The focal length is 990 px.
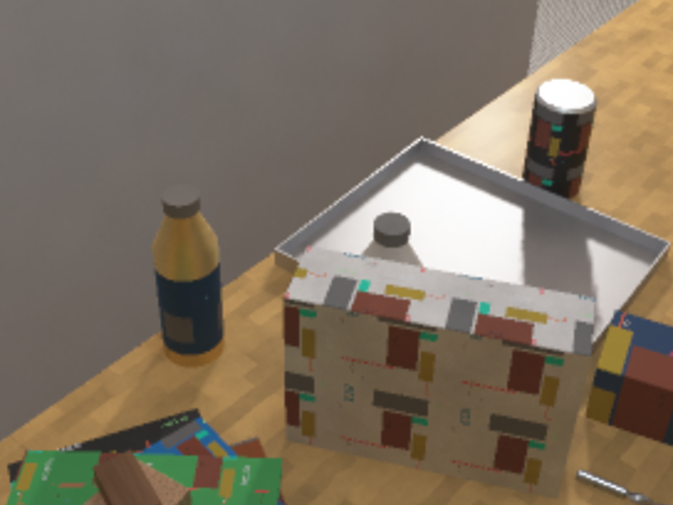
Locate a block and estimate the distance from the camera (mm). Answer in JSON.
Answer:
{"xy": [129, 493], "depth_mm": 671}

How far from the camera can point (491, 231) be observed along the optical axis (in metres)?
1.038

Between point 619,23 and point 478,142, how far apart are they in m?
0.412

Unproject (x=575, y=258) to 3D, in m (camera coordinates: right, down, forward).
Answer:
(0.246, 0.006, 1.006)

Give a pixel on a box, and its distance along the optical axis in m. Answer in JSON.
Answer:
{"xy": [434, 370], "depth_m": 0.731}

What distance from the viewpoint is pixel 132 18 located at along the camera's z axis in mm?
1205

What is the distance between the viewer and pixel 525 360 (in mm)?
701

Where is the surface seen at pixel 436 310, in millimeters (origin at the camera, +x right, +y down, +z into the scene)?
(73, 41, 716)

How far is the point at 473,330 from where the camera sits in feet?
2.300

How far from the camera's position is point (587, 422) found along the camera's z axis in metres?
0.845

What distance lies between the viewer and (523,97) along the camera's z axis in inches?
49.50

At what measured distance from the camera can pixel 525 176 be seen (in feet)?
3.571

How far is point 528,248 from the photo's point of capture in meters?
1.017
